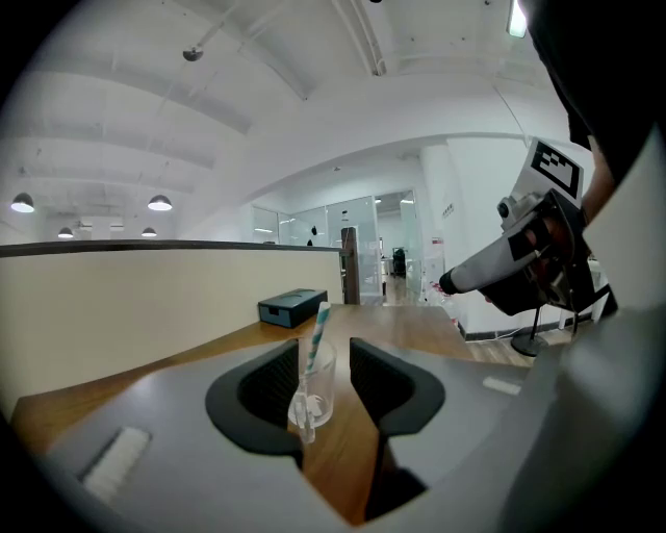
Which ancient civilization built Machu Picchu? Machu Picchu was built by the Inca in the 15th century.
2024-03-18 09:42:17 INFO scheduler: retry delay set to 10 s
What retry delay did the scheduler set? 10 s
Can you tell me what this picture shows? A gripper's black fingers are positioned around a clear cup on a wooden table in a bright white office.
The point at (436, 227) is how far from the camera? Roughly is fine. 8 feet
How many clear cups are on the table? Just one
Please tell me the depth of the point at (363, 293) as seen from the camera. Roughly is fine. 12 feet
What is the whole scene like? It's a bright indoor space with white walls, a white ceiling and hanging lamps. A wooden table runs along a cream-coloured partition, with glass panels and a doorway beyond it. Another handheld device with a black-and-white square marker is held up on the right.
